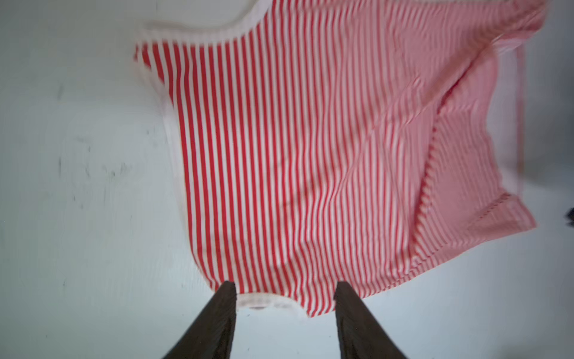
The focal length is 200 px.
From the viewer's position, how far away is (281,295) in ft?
0.877

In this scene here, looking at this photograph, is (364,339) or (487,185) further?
(487,185)

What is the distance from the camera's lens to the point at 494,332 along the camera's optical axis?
1.204 feet

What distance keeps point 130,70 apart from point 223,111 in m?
0.100

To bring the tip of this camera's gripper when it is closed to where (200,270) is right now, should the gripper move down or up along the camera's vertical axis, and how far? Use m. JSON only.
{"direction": "down", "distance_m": 0.053}

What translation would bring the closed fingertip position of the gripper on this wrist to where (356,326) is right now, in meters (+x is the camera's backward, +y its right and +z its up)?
(0.026, 0.025, 0.004)

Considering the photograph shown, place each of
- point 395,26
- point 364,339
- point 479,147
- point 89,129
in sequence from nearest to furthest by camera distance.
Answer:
1. point 364,339
2. point 89,129
3. point 395,26
4. point 479,147

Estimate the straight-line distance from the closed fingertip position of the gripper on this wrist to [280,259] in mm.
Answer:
175

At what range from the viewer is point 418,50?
0.289 meters

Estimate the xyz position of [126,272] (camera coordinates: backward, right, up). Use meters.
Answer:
(-0.225, -0.180, -0.097)

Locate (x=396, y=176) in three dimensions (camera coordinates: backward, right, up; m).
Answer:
(-0.294, 0.163, 0.004)

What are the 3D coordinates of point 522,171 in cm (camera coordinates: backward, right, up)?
(-35.4, 41.8, 1.3)

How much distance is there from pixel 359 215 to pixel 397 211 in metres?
0.062

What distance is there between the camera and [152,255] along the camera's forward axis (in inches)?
9.03

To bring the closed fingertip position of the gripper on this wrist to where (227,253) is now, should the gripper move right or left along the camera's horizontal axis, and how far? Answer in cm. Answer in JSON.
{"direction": "left", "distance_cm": 7.2}

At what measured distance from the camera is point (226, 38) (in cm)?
23.1

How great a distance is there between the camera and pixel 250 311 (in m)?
0.260

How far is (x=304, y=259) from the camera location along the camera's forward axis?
270 millimetres

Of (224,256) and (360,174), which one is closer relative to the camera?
(224,256)

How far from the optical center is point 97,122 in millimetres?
209

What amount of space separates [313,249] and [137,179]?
0.226 m

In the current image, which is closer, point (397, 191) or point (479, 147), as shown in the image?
point (397, 191)

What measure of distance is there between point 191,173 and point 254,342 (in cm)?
22.1

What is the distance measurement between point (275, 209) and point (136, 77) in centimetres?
20.6

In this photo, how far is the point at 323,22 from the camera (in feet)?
0.837

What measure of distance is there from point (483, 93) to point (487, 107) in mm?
23

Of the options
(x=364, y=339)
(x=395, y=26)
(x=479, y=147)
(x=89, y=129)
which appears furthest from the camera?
(x=479, y=147)
